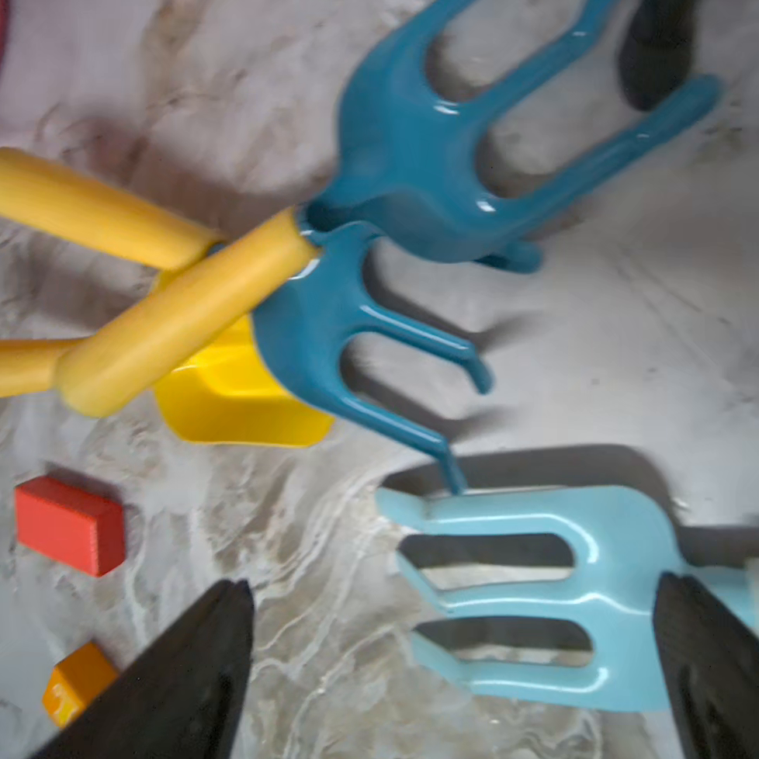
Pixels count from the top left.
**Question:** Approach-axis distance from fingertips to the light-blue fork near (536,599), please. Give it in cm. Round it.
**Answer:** Roughly 4 cm

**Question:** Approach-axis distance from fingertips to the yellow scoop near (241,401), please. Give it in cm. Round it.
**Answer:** Roughly 11 cm

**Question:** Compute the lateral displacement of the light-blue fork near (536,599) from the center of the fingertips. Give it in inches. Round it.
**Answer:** 1 in to the right

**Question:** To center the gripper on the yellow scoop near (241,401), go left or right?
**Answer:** Left

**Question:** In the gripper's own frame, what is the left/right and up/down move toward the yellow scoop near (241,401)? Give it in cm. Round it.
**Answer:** 9 cm to the left, 4 cm down

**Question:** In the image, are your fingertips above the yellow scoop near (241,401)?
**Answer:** No

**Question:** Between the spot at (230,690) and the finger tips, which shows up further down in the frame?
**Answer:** The spot at (230,690)

